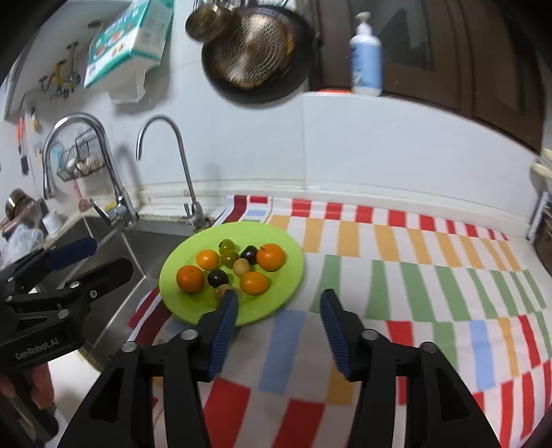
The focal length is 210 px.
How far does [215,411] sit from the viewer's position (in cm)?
15.1

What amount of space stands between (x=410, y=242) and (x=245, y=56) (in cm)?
45.2

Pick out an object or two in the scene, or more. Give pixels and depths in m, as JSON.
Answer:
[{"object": "striped cloth", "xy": [414, 276], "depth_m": 0.277}]

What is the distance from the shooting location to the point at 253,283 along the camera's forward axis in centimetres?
26.3

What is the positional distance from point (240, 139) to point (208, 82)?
15.2 cm

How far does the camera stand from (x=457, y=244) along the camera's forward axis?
0.32 metres

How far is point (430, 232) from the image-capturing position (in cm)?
36.3

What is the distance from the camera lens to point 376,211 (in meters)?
0.41

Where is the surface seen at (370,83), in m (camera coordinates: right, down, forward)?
(0.170, -0.286, 0.291)

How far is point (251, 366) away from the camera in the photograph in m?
0.20

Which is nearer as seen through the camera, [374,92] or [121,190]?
[374,92]

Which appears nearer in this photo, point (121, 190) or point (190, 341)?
point (190, 341)

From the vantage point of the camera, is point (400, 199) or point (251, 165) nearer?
point (400, 199)

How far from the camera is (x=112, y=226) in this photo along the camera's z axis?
508 millimetres

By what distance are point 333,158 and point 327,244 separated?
0.18 metres

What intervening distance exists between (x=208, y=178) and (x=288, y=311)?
38.3 centimetres

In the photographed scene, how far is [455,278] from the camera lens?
257 millimetres

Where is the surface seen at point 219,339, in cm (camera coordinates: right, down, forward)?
(-2.5, 4.2, 7.9)
